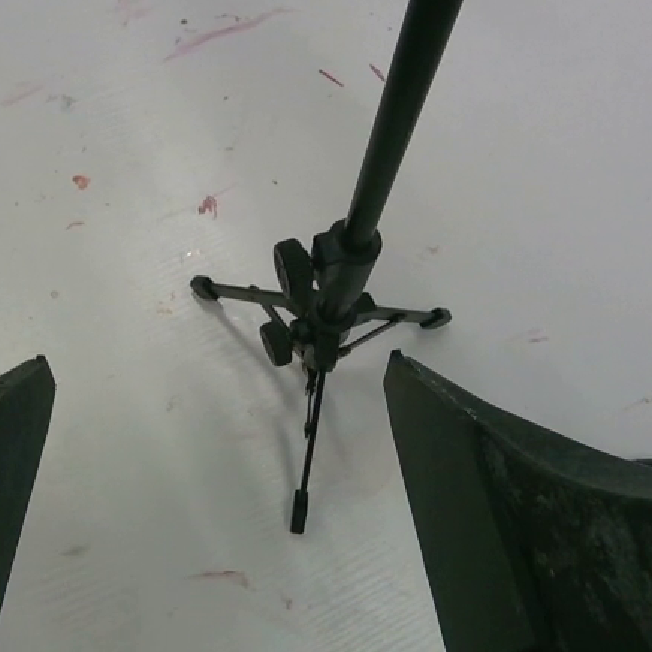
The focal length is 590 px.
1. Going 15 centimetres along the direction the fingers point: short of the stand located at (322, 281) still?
no
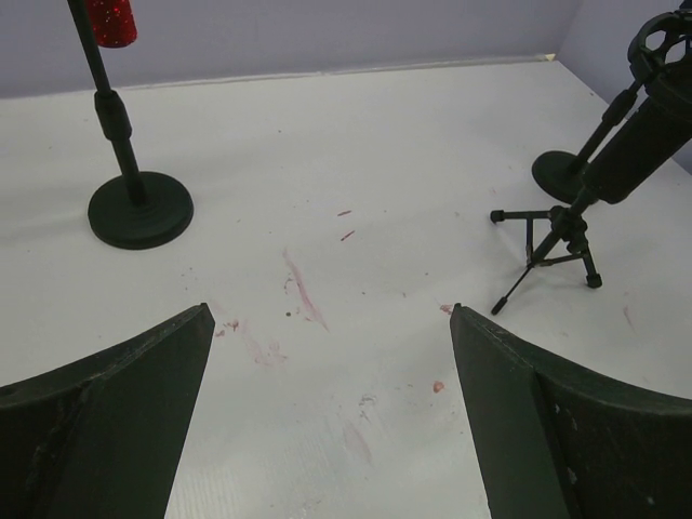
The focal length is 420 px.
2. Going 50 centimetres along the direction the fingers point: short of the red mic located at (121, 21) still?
no
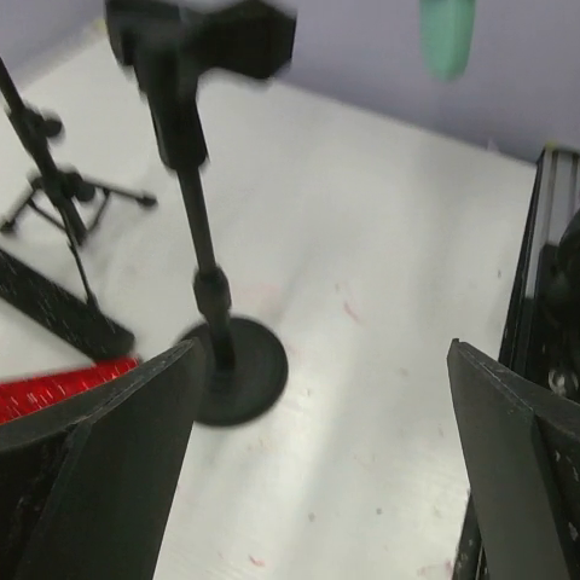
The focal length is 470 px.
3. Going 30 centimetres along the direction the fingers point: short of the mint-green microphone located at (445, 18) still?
no
